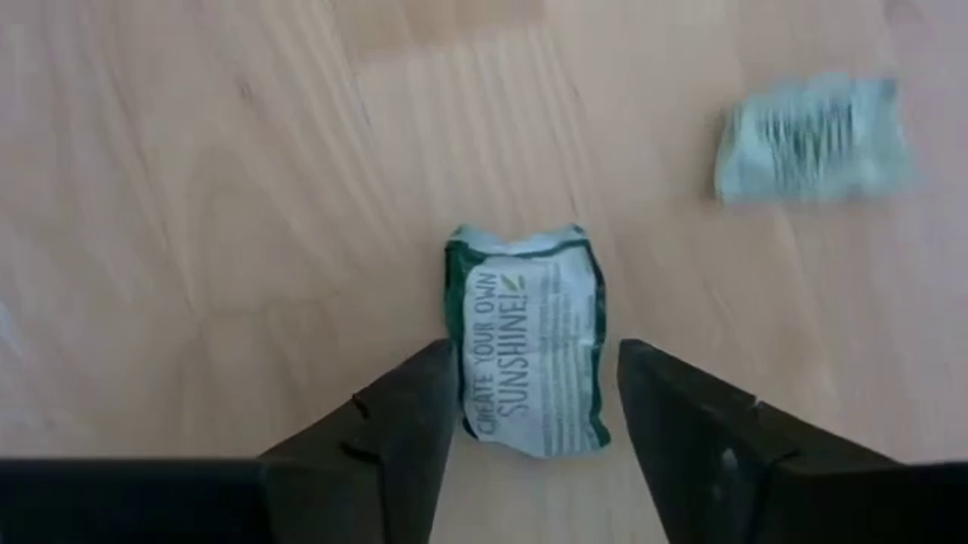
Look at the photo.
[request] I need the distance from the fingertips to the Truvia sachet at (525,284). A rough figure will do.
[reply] ~2cm
